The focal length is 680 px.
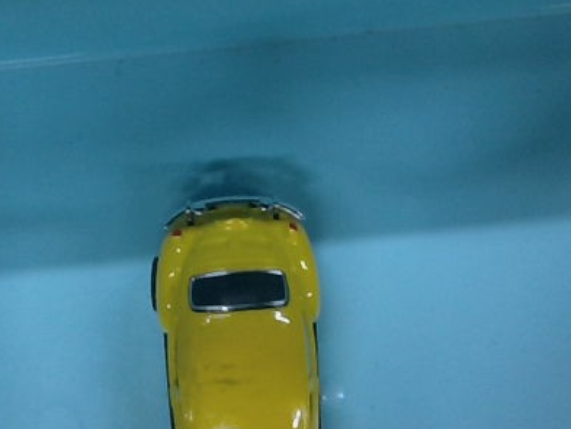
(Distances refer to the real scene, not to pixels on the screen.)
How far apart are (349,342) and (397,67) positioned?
3.41 inches

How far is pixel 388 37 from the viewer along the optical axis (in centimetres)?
21.1

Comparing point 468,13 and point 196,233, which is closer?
point 196,233

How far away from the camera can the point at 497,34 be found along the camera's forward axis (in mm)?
213

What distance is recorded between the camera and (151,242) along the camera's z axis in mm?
209

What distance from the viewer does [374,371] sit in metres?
0.218

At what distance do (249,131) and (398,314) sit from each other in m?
0.074

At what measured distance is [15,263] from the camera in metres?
0.205

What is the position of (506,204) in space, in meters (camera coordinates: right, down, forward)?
(0.068, -0.003, 0.216)

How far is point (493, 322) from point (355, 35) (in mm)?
99

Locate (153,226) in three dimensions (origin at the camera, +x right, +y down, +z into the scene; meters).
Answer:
(-0.041, 0.004, 0.209)

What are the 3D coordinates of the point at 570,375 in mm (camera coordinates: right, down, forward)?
(91, 52, 223)

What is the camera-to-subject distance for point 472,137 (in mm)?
214

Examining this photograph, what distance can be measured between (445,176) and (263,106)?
0.060 meters

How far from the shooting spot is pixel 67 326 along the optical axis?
0.208m

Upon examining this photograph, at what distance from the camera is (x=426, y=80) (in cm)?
21.3

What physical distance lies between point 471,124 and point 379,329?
0.069 meters

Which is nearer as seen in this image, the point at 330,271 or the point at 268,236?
the point at 268,236

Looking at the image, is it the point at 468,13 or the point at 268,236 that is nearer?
the point at 268,236

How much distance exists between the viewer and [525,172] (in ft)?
0.708

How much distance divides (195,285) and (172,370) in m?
0.025
